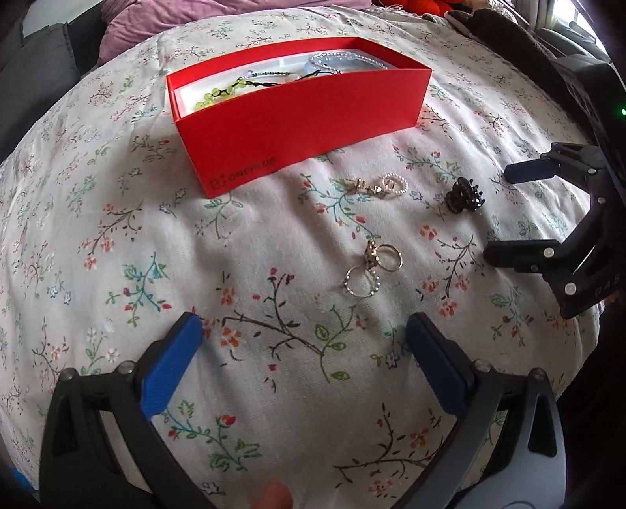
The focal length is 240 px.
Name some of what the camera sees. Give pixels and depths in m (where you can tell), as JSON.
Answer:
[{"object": "red box", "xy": [300, 116], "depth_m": 0.120}, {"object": "dark garment", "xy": [509, 41]}, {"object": "pearl-ring earring", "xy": [385, 184]}]

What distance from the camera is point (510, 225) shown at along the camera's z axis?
0.13m

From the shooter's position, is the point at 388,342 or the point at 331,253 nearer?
the point at 388,342

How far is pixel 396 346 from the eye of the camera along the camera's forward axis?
9.7 centimetres

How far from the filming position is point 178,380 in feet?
0.25

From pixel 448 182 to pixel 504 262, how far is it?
0.07 m

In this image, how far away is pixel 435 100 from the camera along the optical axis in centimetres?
19.9

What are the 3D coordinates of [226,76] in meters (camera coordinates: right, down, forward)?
(-0.064, -0.134, 0.138)

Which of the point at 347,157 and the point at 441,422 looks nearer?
the point at 441,422

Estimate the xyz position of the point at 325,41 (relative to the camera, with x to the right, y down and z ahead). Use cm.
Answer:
(1.4, -18.9, 15.4)

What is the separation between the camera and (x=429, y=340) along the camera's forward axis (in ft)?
0.27

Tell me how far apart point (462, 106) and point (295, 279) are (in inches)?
10.65

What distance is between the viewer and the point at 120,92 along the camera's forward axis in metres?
0.21

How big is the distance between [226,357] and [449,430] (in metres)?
0.11

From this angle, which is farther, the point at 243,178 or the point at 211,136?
the point at 243,178

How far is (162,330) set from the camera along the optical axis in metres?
0.10

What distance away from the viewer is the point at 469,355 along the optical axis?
0.308 ft

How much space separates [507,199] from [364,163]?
11.8cm
